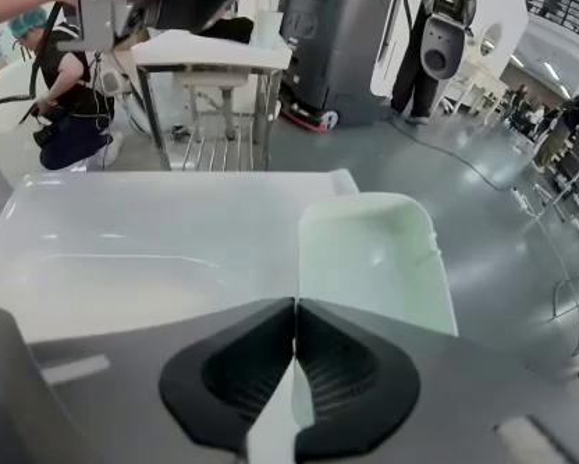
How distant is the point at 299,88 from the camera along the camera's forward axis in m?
0.967

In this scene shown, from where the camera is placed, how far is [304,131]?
1.089m

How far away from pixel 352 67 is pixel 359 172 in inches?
21.80

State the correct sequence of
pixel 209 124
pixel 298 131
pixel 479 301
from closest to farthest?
pixel 479 301, pixel 298 131, pixel 209 124

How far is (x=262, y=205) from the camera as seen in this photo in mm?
197

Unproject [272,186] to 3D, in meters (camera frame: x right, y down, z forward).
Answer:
(-0.018, -0.046, 0.207)

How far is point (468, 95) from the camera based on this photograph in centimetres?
212.6

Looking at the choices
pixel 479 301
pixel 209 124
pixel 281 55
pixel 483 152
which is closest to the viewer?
pixel 281 55

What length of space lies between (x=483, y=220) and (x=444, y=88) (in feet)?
6.129

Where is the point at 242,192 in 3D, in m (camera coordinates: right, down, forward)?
(-0.046, -0.037, 0.199)

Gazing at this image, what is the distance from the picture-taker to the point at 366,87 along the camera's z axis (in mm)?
968

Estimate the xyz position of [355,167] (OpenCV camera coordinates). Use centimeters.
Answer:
(34.0, -32.3, 100.9)

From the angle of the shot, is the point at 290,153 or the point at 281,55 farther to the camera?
the point at 290,153

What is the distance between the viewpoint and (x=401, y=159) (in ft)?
3.772

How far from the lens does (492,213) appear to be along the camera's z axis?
1056 mm

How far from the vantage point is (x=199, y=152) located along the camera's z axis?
3.851 feet

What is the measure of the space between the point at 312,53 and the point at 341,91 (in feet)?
0.829

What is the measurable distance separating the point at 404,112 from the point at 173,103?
2.000 m

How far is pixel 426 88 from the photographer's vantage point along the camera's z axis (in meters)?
1.185

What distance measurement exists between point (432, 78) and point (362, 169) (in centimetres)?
105.4

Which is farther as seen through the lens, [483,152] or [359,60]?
[483,152]

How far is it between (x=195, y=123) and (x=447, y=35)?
175.2cm

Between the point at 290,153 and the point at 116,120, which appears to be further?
the point at 116,120
